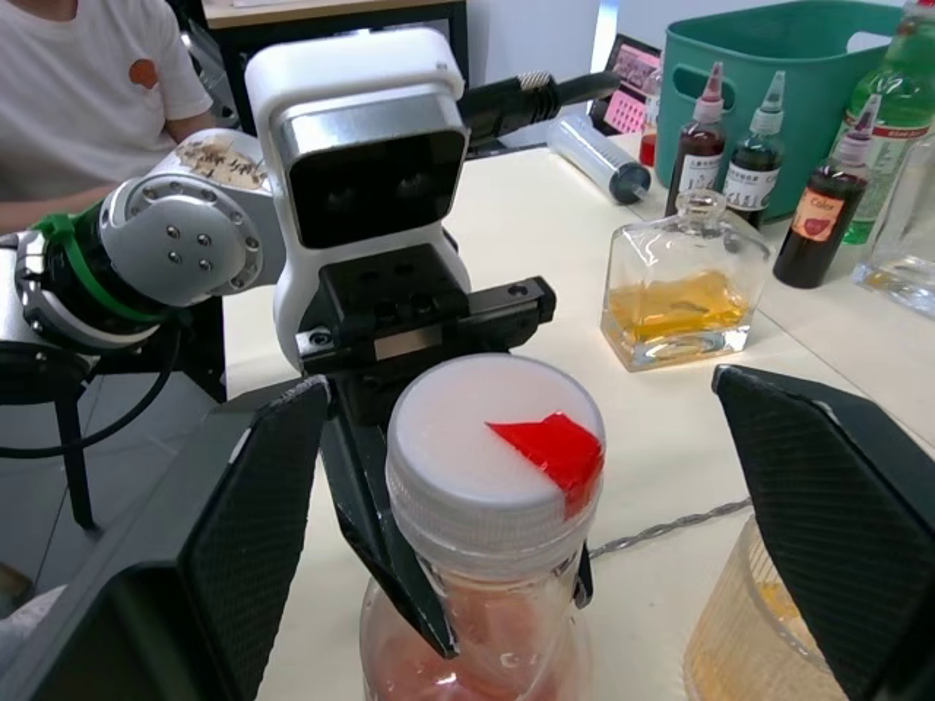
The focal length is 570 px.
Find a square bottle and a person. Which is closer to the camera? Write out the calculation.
Square bottle: pixel (684, 286), depth ≈ 37.6 cm
Person: pixel (86, 88), depth ≈ 86.7 cm
Comparison: 37.6 < 86.7
Answer: square bottle
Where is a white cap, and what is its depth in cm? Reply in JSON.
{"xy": [491, 447], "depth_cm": 9.0}
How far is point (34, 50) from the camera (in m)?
0.817
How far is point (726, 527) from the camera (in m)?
0.296
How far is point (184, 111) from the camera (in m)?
0.938
